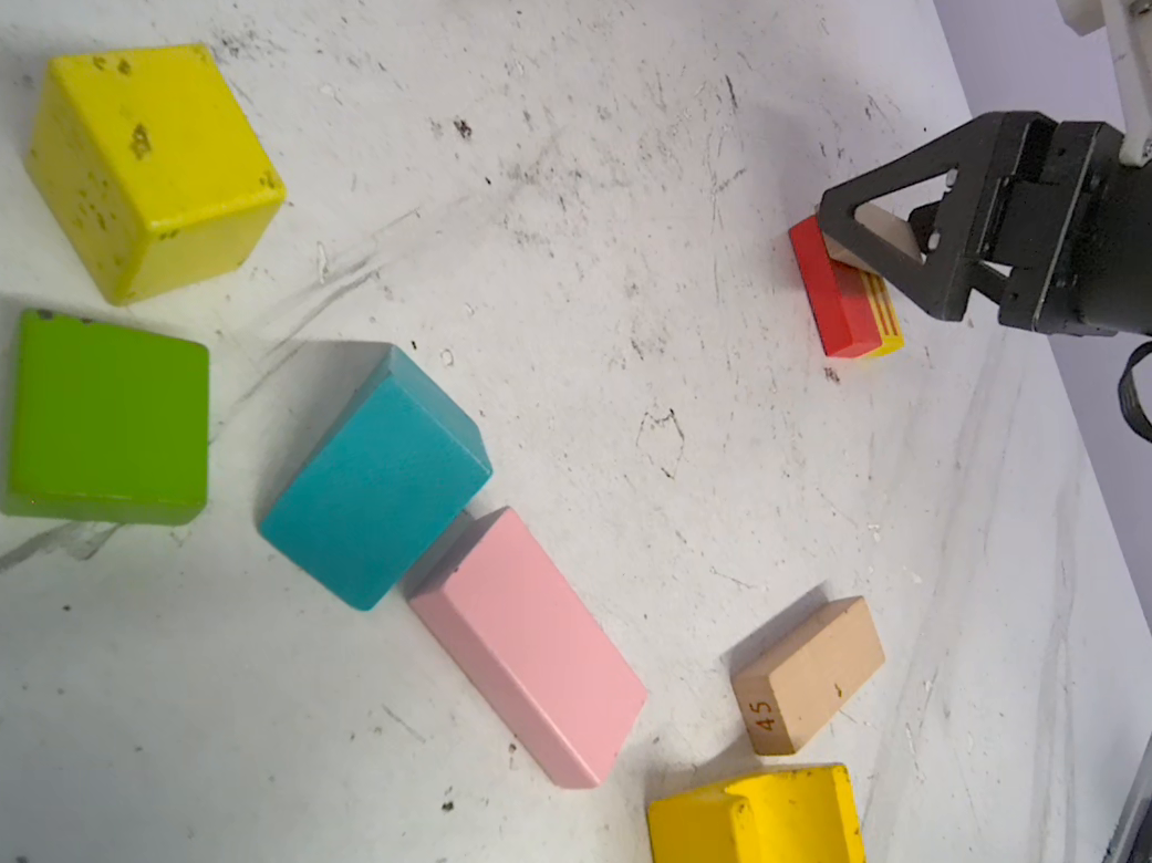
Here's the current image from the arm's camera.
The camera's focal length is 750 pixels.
the cube at 159,184 vs the teal block at 395,469 nearer	The cube.
true length of the pink block at 499,607	6.2 centimetres.
the pink block at 499,607 grasp width	3.2 centimetres.
greater camera distance (the red block at 838,294, the green block at 107,433)	The red block.
